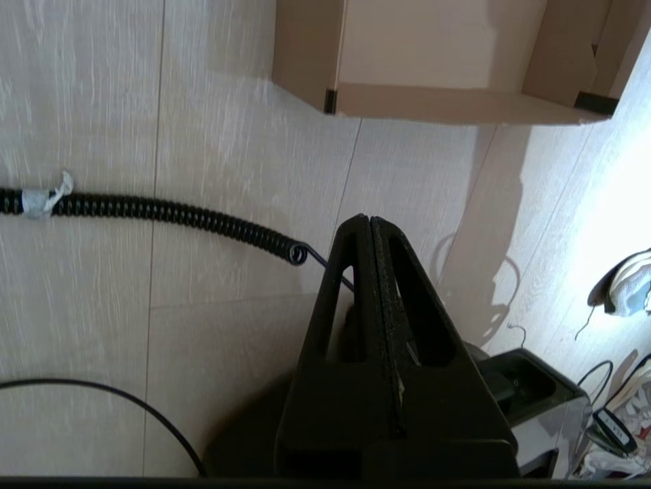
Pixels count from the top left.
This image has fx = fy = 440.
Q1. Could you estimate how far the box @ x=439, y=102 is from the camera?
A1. It's 405 mm away.

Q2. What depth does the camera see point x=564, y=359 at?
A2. Maybe 960 mm.

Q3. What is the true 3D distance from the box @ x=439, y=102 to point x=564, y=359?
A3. Looks like 800 mm.

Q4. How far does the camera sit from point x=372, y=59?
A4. About 424 mm.

